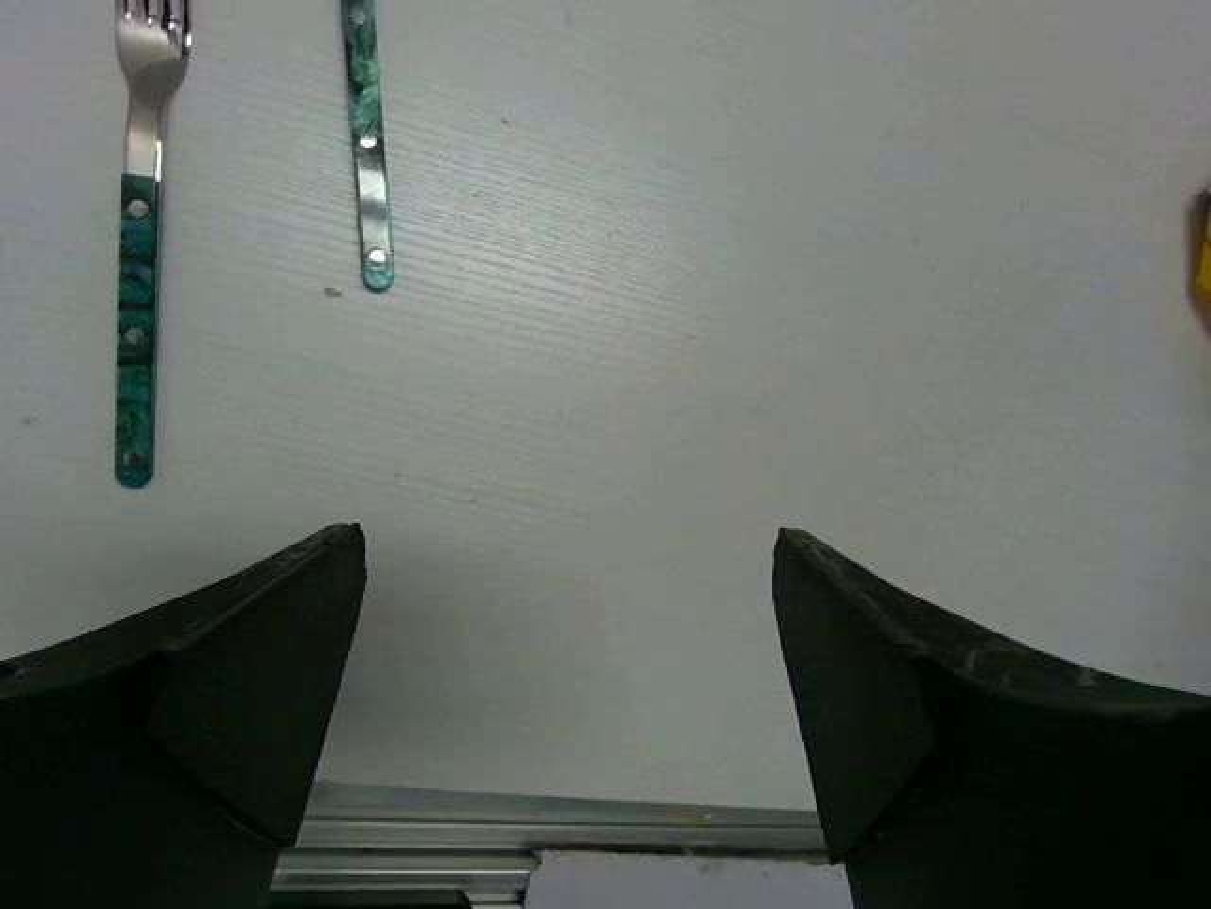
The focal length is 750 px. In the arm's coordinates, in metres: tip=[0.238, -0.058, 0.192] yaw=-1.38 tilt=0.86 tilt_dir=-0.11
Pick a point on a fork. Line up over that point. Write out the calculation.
Fork: at (140, 46)
Spot straight below the gripper: (444, 470)
Error right in the picture ≈ -0.110 m
Error up in the picture ≈ 0.160 m
Picture right, in the arm's axes = (cos(yaw), sin(yaw)) = (cos(-1.38), sin(-1.38)) = (0.190, -0.982)
Picture up, in the arm's axes = (-sin(yaw), cos(yaw)) = (0.982, 0.190)
Move = error right * picture right + error up * picture up = -0.110 * (0.190, -0.982) + 0.160 * (0.982, 0.190) = (0.136, 0.138) m
Target = tip + move = (0.238, -0.058) + (0.136, 0.138) = (0.374, 0.080) m
Length of the move = sqrt(0.136^2 + 0.138^2) = 0.194 m
Lined up already (within 0.02 m)? 0.194 >= 0.02, so no
